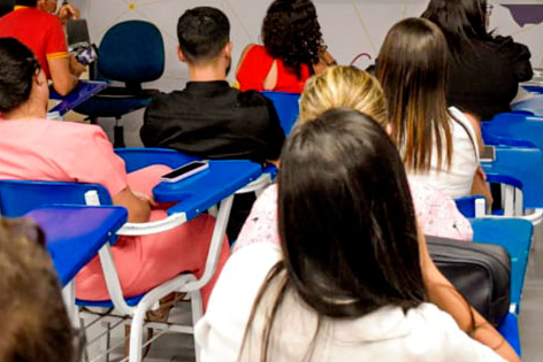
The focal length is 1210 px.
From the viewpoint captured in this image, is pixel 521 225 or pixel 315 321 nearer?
pixel 315 321

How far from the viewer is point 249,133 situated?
4062mm

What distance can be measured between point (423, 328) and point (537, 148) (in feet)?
7.77

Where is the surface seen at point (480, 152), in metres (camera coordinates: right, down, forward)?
(0.66, -0.09, 3.81)

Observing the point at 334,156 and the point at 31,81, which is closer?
the point at 334,156

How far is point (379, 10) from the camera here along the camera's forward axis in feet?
26.2

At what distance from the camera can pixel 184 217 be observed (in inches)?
124

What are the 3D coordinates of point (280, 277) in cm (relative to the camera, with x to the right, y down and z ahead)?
(1, 14, 177)

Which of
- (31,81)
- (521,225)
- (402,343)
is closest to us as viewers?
(402,343)

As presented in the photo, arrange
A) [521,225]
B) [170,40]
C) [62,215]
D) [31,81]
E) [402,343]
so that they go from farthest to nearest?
[170,40]
[31,81]
[521,225]
[62,215]
[402,343]

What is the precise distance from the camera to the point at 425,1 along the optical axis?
7.89 m

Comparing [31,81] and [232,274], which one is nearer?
[232,274]

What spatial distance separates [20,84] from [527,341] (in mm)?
1976

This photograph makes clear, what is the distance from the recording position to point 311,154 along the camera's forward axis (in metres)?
1.73

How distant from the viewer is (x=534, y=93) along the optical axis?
515 centimetres

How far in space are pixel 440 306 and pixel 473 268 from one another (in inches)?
8.6

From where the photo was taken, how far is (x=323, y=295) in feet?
5.66

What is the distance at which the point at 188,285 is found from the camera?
12.0 feet

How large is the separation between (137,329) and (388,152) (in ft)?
5.55

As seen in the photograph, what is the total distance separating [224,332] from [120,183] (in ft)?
5.51

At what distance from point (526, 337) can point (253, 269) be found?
2.72m

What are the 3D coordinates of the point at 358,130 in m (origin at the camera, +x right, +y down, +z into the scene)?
(0.13, -0.07, 1.74)

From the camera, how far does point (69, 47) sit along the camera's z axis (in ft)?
24.7
